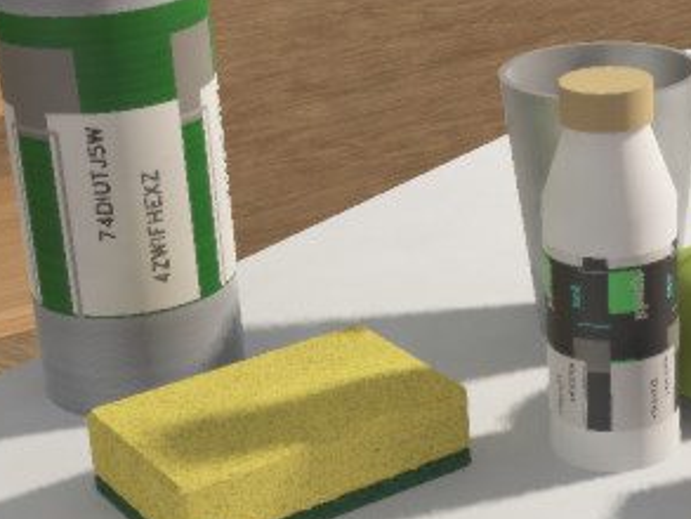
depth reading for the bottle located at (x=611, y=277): 0.574 m
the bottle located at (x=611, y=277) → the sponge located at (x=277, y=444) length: 0.118 m
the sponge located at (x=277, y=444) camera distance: 0.575 m
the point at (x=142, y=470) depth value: 0.574 m
